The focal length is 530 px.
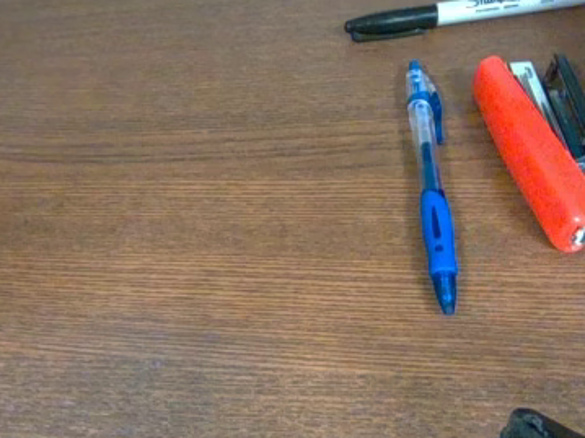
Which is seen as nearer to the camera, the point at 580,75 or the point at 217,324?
the point at 217,324

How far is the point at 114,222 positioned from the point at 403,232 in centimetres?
13.7

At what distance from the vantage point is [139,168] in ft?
0.899

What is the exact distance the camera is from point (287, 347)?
0.211 meters

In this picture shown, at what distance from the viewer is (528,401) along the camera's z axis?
0.632 feet

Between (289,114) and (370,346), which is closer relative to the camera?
(370,346)

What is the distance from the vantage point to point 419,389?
0.647 ft

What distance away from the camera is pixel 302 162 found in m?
0.266

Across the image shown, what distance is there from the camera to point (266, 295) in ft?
0.739

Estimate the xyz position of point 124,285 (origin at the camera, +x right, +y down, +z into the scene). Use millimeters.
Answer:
(-76, 30, 233)

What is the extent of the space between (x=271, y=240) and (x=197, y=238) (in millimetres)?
35

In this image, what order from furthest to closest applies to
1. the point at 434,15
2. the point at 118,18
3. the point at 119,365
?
the point at 118,18, the point at 434,15, the point at 119,365

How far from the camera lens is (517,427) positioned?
0.301ft

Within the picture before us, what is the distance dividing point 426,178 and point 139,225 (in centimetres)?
13.6

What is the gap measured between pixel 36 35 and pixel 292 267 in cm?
25.8

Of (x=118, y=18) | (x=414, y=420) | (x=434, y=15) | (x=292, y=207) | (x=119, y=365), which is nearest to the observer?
(x=414, y=420)

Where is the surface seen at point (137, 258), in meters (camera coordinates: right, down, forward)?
(-0.073, 0.018, 0.242)

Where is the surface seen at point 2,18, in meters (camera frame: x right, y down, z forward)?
(-0.209, -0.144, 0.369)

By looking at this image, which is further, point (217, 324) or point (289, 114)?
point (289, 114)

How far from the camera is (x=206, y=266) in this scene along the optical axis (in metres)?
0.236

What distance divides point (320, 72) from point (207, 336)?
0.165 m

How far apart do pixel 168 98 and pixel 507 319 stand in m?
0.210

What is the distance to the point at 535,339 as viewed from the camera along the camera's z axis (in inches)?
8.09
